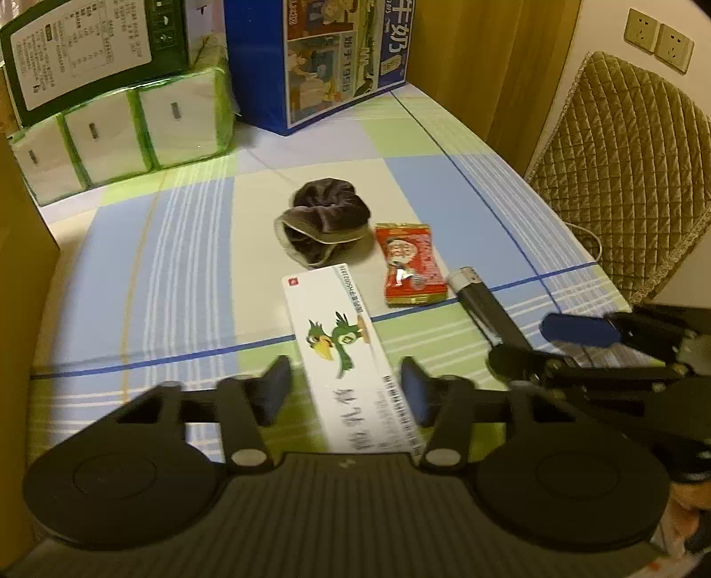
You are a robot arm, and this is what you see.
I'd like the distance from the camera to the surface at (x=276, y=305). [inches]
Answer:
8.1
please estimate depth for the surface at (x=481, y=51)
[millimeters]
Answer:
514
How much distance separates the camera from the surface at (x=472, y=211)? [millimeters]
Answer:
278
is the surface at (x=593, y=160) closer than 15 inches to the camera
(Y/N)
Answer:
N.
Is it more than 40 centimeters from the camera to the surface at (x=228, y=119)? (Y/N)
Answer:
N.
